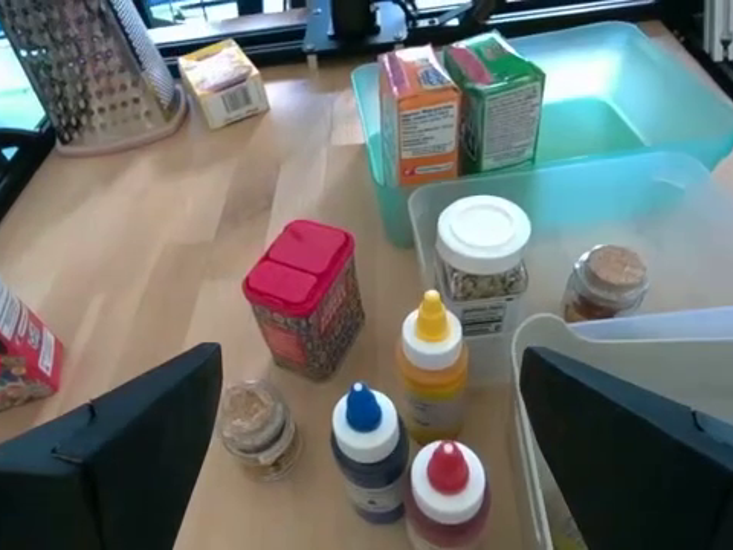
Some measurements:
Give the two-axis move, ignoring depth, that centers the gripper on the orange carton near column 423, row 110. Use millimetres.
Right by 52 mm and up by 50 mm.

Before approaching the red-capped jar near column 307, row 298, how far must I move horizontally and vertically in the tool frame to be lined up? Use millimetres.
Left by 20 mm and down by 48 mm.

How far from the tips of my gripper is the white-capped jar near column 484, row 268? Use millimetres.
Approximately 151 mm.

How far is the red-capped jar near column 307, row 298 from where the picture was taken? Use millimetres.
Approximately 274 mm.

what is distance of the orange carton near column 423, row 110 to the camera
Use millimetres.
Approximately 311 mm.

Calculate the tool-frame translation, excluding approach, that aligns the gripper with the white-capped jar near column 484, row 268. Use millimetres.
Right by 68 mm and down by 22 mm.

